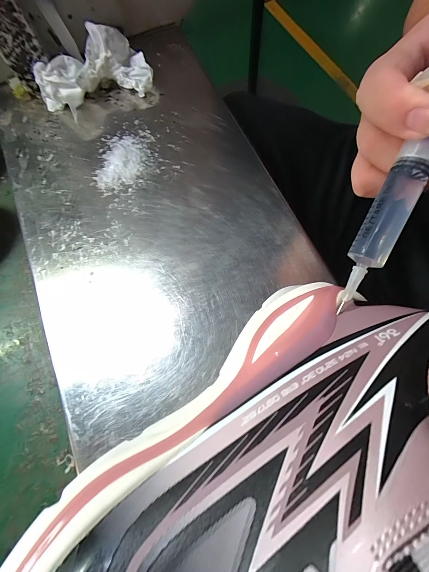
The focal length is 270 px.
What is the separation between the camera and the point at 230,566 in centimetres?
7.8

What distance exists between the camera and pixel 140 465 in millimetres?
101

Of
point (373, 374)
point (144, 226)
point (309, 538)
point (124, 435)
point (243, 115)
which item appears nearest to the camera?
point (309, 538)

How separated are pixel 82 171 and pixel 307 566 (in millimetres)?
319

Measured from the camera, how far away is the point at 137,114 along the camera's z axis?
0.972ft

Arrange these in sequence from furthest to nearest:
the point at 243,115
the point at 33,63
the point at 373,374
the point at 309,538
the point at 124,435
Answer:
1. the point at 243,115
2. the point at 33,63
3. the point at 124,435
4. the point at 373,374
5. the point at 309,538

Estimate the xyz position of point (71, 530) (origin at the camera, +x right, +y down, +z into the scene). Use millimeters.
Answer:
(-46, 79, 88)

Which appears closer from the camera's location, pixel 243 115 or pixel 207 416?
pixel 207 416

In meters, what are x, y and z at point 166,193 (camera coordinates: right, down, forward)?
(-0.046, -0.089, 0.260)

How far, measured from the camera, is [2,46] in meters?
0.264

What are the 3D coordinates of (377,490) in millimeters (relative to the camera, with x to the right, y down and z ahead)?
(45, 56, 75)

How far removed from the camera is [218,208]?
0.252 meters

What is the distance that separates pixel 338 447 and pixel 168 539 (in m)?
0.060

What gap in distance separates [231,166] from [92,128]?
17.6cm

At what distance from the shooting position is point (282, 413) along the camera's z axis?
0.335 feet

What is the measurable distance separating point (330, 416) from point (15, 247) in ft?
1.069

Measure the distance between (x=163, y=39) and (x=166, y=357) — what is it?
0.371 meters

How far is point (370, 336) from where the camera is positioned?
0.119m

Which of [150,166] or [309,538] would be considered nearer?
[309,538]

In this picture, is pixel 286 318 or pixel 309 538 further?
pixel 286 318

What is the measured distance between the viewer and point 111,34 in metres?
0.280

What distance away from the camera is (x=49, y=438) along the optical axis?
0.227 meters
